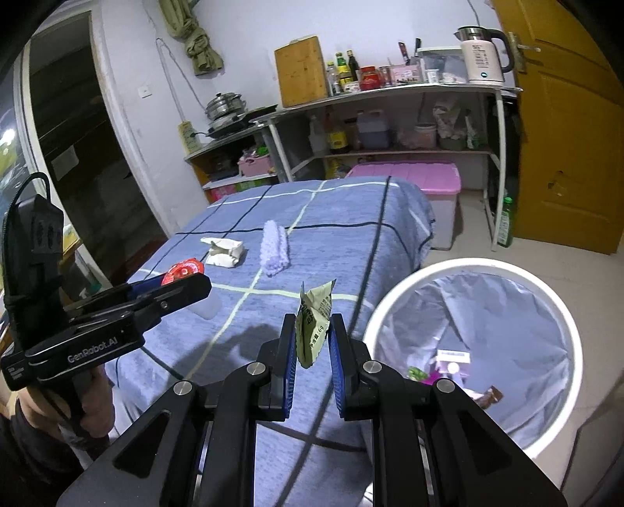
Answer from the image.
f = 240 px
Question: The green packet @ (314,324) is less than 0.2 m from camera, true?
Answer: yes

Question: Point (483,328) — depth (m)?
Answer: 0.261 m

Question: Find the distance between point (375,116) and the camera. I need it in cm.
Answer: 101.9 cm

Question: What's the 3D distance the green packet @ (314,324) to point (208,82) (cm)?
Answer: 199.9 cm

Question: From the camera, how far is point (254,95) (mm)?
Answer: 1342 mm

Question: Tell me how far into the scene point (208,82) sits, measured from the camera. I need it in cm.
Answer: 131.5 cm

